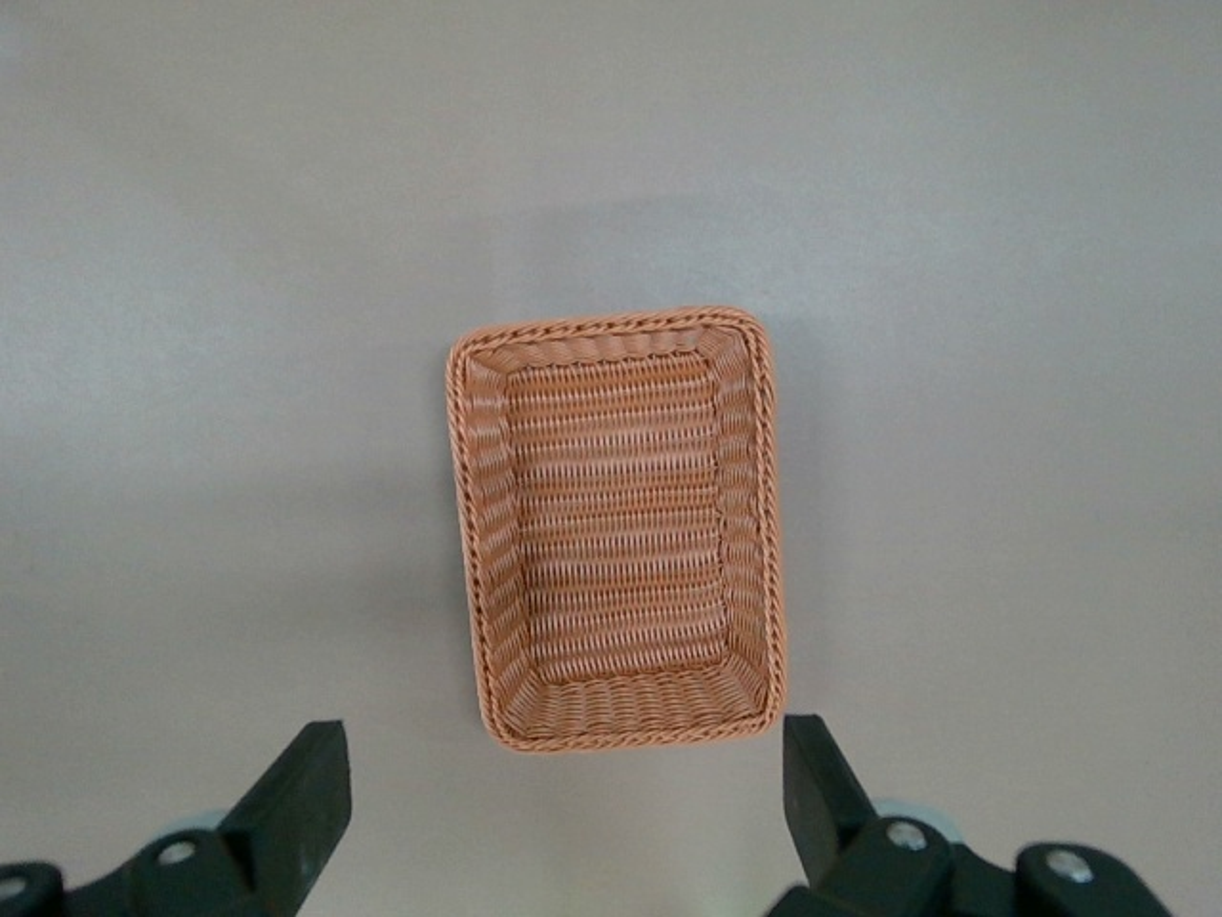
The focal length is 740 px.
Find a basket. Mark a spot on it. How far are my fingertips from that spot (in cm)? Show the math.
Where the fingertips would meet: pixel (567, 730), depth ≈ 16.4 cm
Basket: pixel (613, 440), depth ≈ 60.9 cm
Ahead = object depth − fingertip depth = 60.9 − 16.4 = 44.5 cm
Right of the fingertips ≈ 0.9 cm
Down from the fingertips ≈ -7.7 cm
Total distance = √(ahead² + right² + down²) = √(44.5² + 0.9² + (-7.7)²) = 45.2 cm
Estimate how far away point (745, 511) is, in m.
0.583
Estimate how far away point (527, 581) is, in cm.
62.9
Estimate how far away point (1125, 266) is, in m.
0.586
